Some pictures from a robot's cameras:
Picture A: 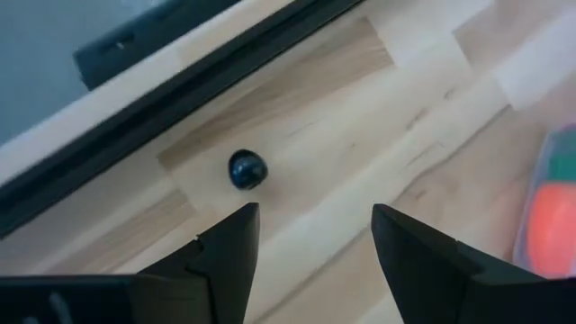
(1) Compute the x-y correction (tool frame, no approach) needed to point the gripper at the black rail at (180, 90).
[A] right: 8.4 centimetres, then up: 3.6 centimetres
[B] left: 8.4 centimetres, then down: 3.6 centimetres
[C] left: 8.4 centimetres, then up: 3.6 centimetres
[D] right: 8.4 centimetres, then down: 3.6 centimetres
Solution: C
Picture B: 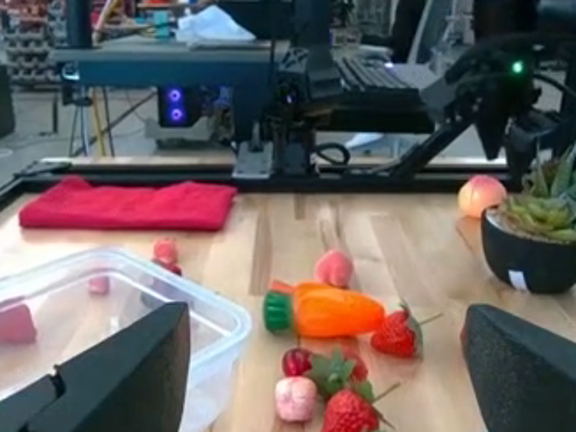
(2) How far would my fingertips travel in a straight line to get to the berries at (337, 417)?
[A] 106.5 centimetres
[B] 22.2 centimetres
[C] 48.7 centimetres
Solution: B
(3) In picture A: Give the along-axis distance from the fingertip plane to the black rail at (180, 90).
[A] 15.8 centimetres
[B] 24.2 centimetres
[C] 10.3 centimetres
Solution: C
